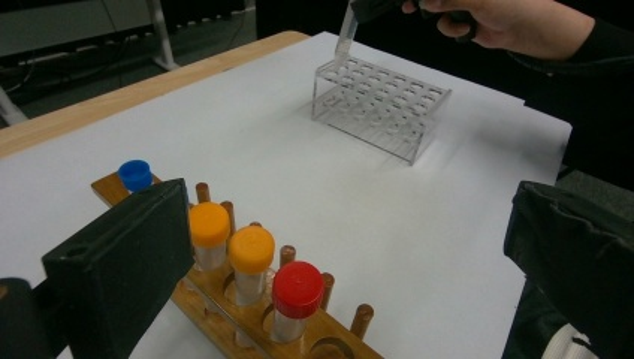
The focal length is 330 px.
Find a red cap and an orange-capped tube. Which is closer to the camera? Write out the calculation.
Red cap: pixel (298, 281), depth ≈ 13.1 cm
Orange-capped tube: pixel (210, 222), depth ≈ 15.8 cm
Depths: 13.1 < 15.8
Closer to the camera: red cap
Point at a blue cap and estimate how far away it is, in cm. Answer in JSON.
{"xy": [135, 175], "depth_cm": 18.4}
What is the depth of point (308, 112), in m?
0.468
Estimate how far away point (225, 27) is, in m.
2.336
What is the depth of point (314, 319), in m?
0.167
